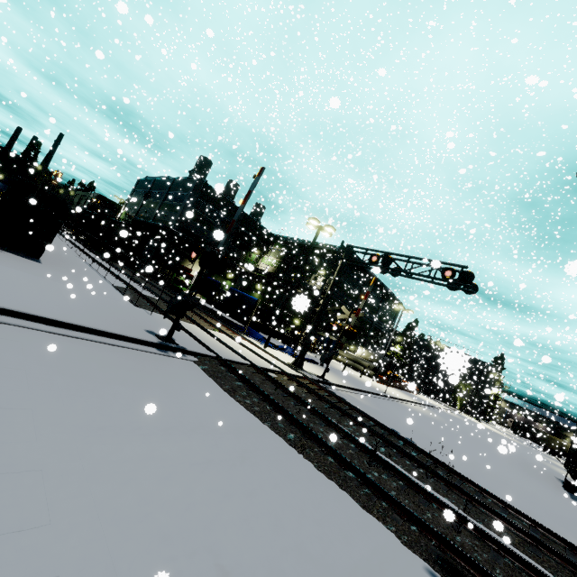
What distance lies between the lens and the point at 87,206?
7562cm

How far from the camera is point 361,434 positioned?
11234mm

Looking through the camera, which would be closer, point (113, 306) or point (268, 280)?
point (113, 306)

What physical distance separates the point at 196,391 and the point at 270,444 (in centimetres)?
259

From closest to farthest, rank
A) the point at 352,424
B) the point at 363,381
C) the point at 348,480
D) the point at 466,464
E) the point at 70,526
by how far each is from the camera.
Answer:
the point at 70,526
the point at 348,480
the point at 352,424
the point at 466,464
the point at 363,381

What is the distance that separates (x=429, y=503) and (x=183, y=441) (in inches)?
261

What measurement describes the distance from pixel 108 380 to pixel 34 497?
3515 millimetres

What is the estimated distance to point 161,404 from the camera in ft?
21.4

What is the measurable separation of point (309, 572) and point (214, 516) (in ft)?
4.81

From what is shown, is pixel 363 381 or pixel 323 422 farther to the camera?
pixel 363 381

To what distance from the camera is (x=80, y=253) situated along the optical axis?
82.6 feet

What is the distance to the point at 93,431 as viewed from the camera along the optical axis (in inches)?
182

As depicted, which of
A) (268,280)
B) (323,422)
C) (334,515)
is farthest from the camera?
(268,280)

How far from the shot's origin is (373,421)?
1361 centimetres

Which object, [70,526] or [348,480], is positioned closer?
[70,526]

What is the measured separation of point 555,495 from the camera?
1767 cm

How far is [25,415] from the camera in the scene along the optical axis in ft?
14.1

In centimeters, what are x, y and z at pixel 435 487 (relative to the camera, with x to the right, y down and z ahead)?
(471, 635, 921)

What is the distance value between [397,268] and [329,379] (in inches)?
352

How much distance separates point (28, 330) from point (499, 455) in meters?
31.7

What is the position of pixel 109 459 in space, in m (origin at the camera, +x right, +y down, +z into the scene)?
(-2.60, 2.49, 4.20)

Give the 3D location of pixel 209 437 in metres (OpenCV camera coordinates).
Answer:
(-1.65, 3.12, 6.04)

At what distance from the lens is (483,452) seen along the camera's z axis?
70.9ft
